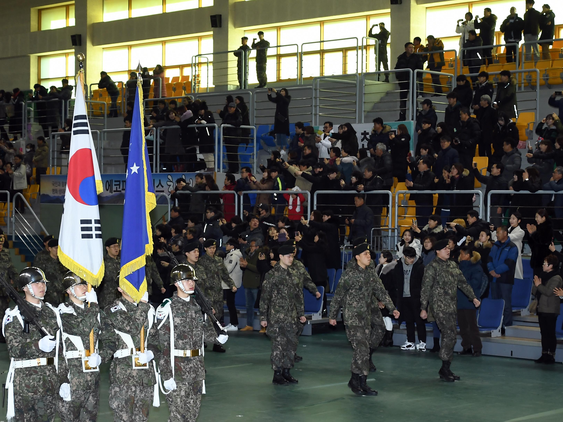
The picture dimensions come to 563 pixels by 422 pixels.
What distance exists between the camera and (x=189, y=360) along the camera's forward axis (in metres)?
8.07

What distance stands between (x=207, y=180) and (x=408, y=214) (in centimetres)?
473

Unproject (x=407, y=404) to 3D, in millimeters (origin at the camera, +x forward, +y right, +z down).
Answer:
(10218, 1617, 2474)

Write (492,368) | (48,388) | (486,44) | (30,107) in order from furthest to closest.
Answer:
(30,107) → (486,44) → (492,368) → (48,388)

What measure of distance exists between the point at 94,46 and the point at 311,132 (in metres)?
18.2

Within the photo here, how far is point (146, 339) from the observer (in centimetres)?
783

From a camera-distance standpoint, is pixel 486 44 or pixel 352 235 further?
pixel 486 44

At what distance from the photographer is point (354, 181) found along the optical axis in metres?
16.1

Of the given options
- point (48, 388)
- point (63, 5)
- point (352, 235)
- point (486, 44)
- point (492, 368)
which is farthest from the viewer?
point (63, 5)

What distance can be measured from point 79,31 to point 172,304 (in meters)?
27.9

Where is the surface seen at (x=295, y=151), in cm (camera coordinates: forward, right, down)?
(1864, 32, -140)

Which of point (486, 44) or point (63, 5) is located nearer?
point (486, 44)

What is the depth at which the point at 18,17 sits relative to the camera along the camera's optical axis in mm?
36254

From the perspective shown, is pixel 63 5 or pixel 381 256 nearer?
pixel 381 256

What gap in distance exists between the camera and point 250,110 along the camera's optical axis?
23.0 m

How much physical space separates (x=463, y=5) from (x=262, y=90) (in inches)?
278

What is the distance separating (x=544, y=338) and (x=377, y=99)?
1137cm

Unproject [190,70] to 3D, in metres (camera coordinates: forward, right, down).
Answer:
(32.05, -3.67, -5.62)

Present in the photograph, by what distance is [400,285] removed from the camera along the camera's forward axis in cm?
1423

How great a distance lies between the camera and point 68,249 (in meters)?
8.66

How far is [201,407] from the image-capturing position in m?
9.94

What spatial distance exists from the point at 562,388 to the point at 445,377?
5.26ft

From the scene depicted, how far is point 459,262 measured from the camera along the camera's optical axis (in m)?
13.6
